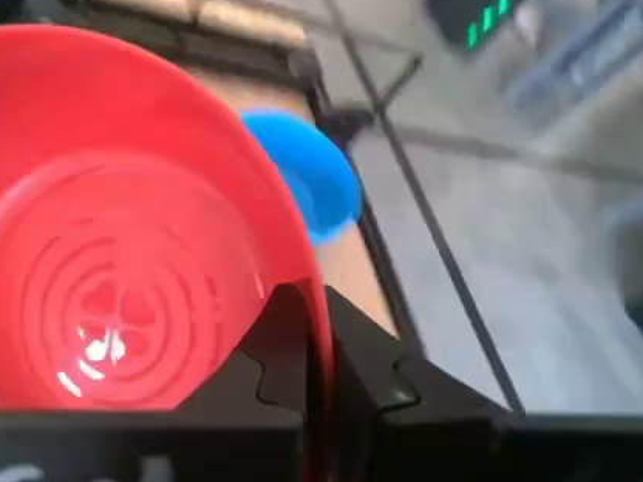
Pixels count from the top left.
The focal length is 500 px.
At what distance from the camera does point x=206, y=213 appear?
[A] 0.214 m
[B] 0.139 m
Answer:
[B]
Depth to point x=221, y=332, please.
[A] 0.022 m
[B] 0.076 m
[C] 0.141 m
[D] 0.041 m
Answer:
[C]
What's the range from the camera to point x=227, y=311?
[A] 0.141 m
[B] 0.065 m
[C] 0.306 m
Answer:
[A]
How much is the distance from point x=102, y=61 to point x=176, y=336?
[A] 0.077 m
[B] 0.125 m
[C] 0.048 m
[D] 0.202 m
Answer:
[A]
